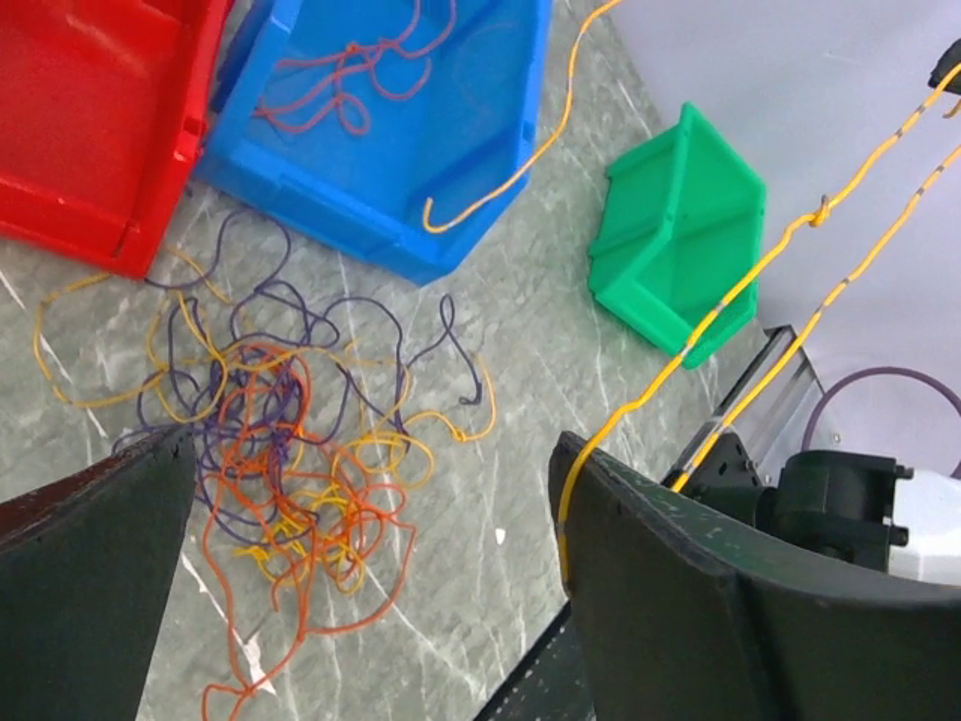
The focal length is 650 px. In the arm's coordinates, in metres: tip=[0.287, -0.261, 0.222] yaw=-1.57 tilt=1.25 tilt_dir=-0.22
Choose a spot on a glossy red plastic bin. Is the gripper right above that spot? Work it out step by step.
Glossy red plastic bin: at (21, 104)
Where the gripper would land: (152, 504)
Gap right in the picture ≈ -0.088 m
Gap up in the picture ≈ 0.188 m
Picture right, in the arm's axes = (cos(yaw), sin(yaw)) = (cos(-1.57), sin(-1.57)) = (0.001, -1.000)
Picture up, in the arm's axes = (-sin(yaw), cos(yaw)) = (1.000, 0.001)
Move = gap right × picture right + gap up × picture up = -0.088 × (0.001, -1.000) + 0.188 × (1.000, 0.001) = (0.188, 0.088) m
New position = tip + move = (0.287, -0.261) + (0.188, 0.088) = (0.475, -0.173) m
Distance to move = √(0.188² + 0.088²) = 0.208 m
Lined up (within 0.02 m)? 0.208 ≥ 0.02, so no
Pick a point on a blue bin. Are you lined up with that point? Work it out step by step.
Blue bin: at (458, 135)
Where the gripper would land: (152, 504)
Gap right in the picture ≈ 0.144 m
Gap up in the picture ≈ 0.231 m
Picture right, in the arm's axes = (cos(yaw), sin(yaw)) = (cos(-1.57), sin(-1.57)) = (0.001, -1.000)
Picture up, in the arm's axes = (-sin(yaw), cos(yaw)) = (1.000, 0.001)
Move = gap right × picture right + gap up × picture up = 0.144 × (0.001, -1.000) + 0.231 × (1.000, 0.001) = (0.231, -0.144) m
New position = tip + move = (0.287, -0.261) + (0.231, -0.144) = (0.518, -0.405) m
Distance to move = √(0.231² + (-0.144)²) = 0.272 m
Lined up (within 0.02 m)? 0.272 ≥ 0.02, so no
